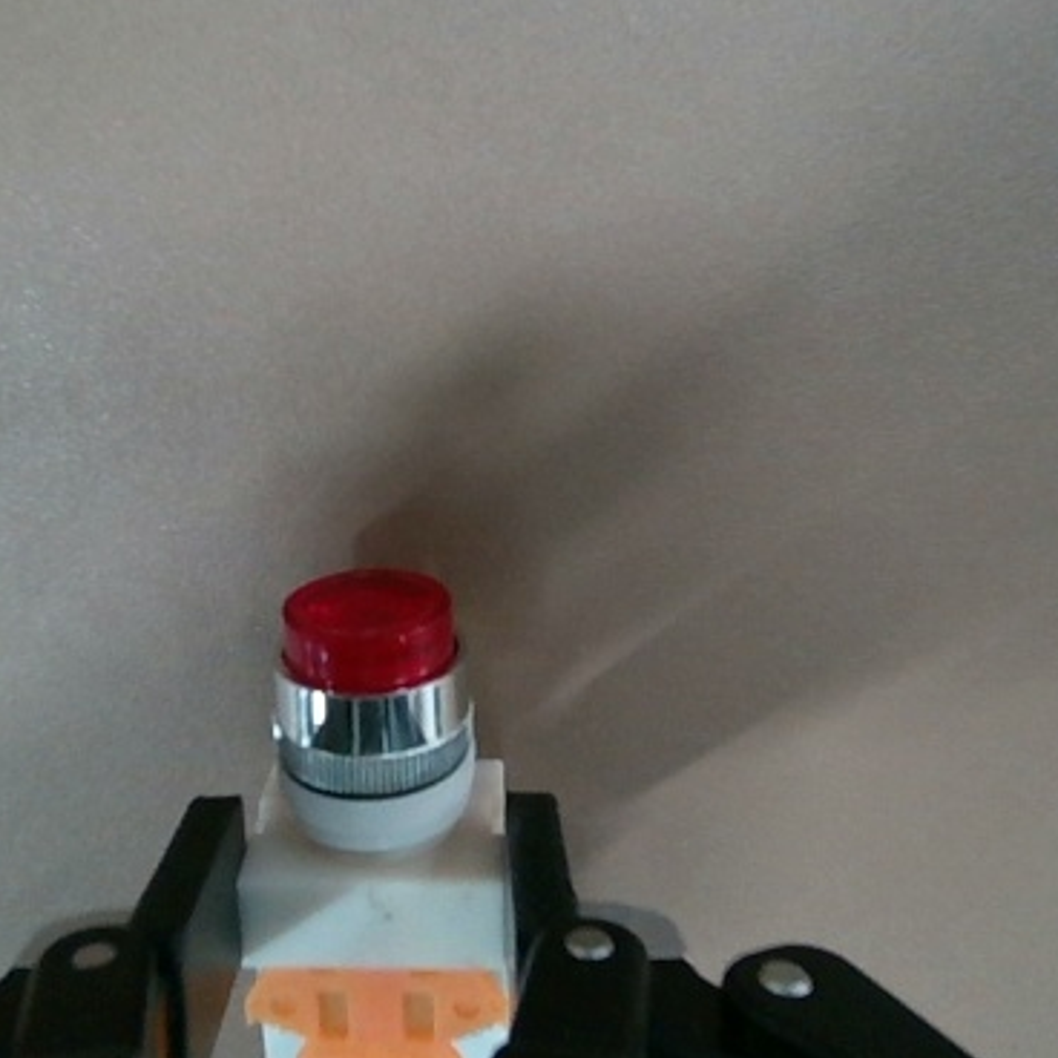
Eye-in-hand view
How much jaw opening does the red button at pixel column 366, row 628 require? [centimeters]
2.1cm

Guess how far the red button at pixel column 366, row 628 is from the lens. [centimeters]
14.1cm

